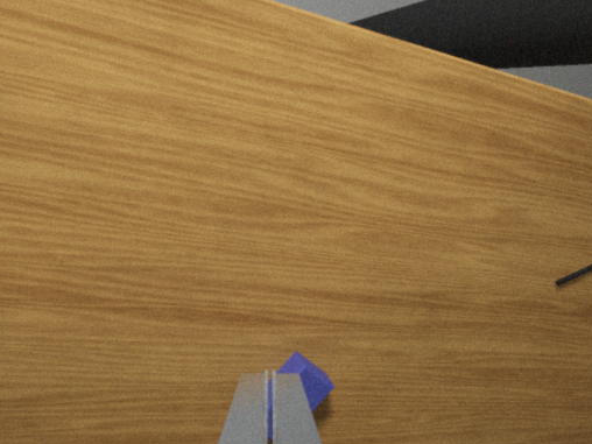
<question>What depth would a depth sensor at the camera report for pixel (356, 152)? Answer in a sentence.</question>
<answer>The distance from the camera to pixel (356, 152) is 9.3 inches.</answer>
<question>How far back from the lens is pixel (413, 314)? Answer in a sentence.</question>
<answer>From the lens, pixel (413, 314) is about 11.0 inches away.</answer>
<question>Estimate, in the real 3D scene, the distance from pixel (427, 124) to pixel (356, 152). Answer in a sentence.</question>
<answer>The distance separating pixel (427, 124) and pixel (356, 152) is roughly 1.7 inches.</answer>
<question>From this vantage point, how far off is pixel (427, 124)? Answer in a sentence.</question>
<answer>The photo places pixel (427, 124) at a depth of 9.7 inches.</answer>
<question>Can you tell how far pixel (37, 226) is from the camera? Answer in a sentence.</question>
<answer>Looking through the camera, pixel (37, 226) is about 7.7 inches away.</answer>
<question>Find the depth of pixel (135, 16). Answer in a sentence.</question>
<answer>The estimated depth of pixel (135, 16) from the camera is 7.3 inches.</answer>
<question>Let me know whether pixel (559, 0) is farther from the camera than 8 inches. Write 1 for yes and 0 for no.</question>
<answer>1</answer>
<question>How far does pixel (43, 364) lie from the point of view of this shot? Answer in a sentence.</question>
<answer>Pixel (43, 364) lies at roughly 8.3 inches from the camera.</answer>
